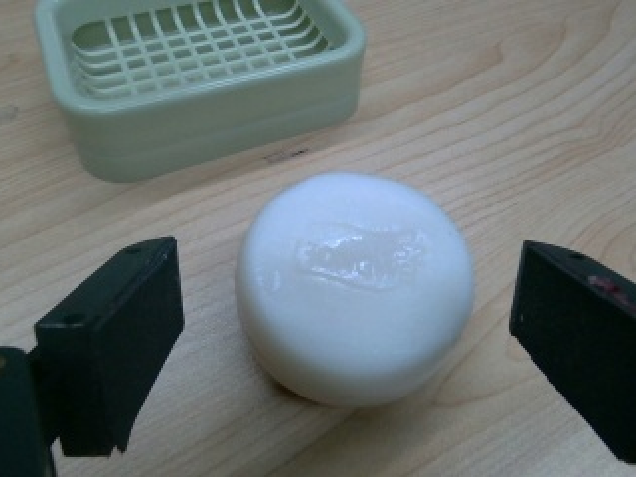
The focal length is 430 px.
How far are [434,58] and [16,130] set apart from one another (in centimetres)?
19.8

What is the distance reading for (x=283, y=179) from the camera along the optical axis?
0.567 ft

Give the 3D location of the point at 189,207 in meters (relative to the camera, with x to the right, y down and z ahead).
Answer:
(-0.048, -0.012, 0.161)

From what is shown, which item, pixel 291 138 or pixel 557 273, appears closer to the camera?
pixel 557 273

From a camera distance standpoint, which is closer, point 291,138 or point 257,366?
point 257,366

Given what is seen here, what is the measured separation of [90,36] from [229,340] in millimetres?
146

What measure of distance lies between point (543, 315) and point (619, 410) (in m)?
0.019

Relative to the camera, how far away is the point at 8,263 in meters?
0.142

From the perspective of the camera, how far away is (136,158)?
0.511ft

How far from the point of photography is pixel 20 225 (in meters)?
0.150

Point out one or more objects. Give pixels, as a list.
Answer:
- pale green soap dish (195, 76)

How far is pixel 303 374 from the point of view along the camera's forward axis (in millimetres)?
105

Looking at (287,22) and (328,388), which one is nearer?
(328,388)

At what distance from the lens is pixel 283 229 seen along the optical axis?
115 millimetres

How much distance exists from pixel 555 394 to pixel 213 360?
0.107 metres

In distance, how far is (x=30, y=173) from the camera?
16.3cm

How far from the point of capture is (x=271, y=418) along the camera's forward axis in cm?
12.5

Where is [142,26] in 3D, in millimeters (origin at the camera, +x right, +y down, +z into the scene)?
(-80, -96, 192)
